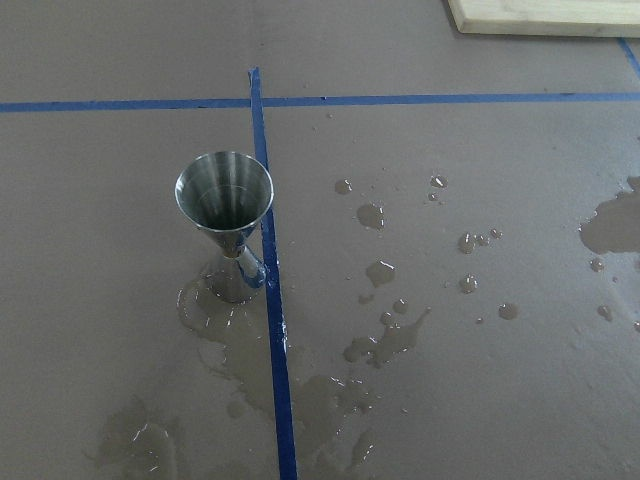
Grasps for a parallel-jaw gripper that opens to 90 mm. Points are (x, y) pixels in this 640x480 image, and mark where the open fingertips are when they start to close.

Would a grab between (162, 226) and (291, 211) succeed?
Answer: Yes

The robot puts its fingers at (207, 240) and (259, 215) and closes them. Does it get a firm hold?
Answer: No

